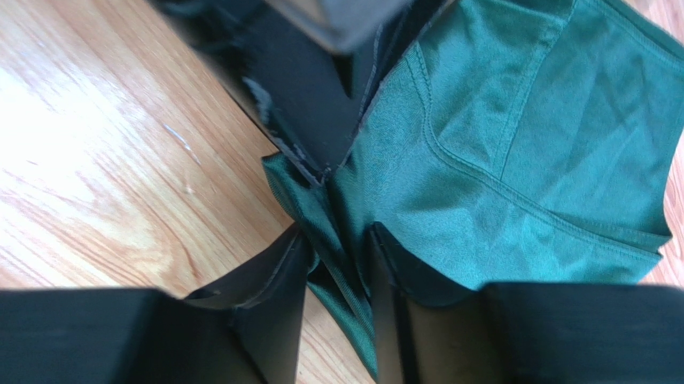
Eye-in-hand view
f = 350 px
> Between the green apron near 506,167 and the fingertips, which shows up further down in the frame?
The fingertips are further down in the frame.
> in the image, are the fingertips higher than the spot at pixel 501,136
No.
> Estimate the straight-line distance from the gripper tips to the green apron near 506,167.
Something like 113mm.
